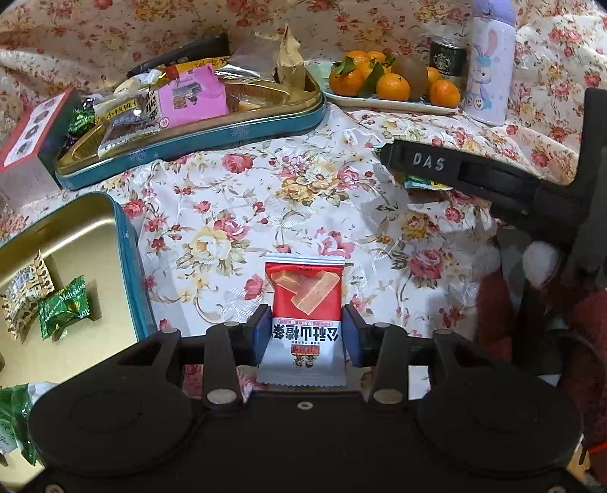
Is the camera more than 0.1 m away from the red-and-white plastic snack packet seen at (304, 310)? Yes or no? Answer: Yes.
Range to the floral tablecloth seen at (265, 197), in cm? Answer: It's 22 cm away.
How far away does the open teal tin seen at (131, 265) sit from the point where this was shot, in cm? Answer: It's roughly 15 cm from the lens.
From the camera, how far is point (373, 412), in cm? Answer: 6 cm.
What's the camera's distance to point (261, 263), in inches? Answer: Estimated at 7 in.
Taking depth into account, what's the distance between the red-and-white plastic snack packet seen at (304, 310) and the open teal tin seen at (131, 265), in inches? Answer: It's about 4 in.
